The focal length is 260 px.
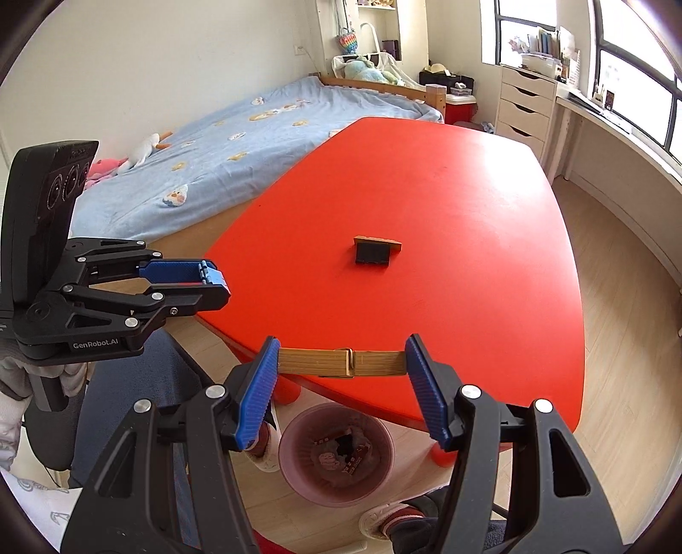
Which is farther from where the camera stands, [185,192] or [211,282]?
[185,192]

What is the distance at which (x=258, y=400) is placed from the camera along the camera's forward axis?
0.08 m

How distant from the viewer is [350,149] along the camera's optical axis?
20.97 inches

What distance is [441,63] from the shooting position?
5.203 feet

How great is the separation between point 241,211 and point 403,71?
6.071 ft

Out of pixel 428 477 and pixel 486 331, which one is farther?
pixel 428 477

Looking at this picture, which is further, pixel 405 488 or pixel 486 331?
pixel 405 488

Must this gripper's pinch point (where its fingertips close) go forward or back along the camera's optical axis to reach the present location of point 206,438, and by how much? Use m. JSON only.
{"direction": "back", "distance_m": 0.076}

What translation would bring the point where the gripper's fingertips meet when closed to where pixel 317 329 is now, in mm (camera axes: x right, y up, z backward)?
(-25, -16, -129)

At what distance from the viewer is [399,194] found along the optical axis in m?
0.40

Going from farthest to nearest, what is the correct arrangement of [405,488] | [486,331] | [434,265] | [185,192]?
1. [185,192]
2. [405,488]
3. [434,265]
4. [486,331]

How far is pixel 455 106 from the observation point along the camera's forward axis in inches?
61.20

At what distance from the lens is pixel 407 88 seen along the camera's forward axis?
2.955ft

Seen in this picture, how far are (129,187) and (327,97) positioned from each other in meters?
1.11

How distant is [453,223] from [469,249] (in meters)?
0.05

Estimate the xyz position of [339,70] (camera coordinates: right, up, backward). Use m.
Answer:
(-0.008, 1.324, -1.305)

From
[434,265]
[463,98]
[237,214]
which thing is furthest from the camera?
[463,98]

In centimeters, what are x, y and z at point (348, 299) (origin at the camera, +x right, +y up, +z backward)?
(0.8, -2.5, -27.8)

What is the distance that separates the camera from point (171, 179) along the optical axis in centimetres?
76.8

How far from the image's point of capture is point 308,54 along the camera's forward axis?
1339 millimetres

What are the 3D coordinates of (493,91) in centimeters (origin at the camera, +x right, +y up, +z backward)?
(120.4, 145.5, -142.1)

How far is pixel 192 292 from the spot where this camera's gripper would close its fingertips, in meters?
0.10

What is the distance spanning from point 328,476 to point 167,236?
756mm

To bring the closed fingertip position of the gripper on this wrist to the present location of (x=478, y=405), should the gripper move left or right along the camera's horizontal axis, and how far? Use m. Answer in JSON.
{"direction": "right", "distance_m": 0.041}

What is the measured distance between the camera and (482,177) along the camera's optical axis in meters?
0.42

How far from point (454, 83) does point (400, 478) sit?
235.1cm

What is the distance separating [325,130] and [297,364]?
84.1cm
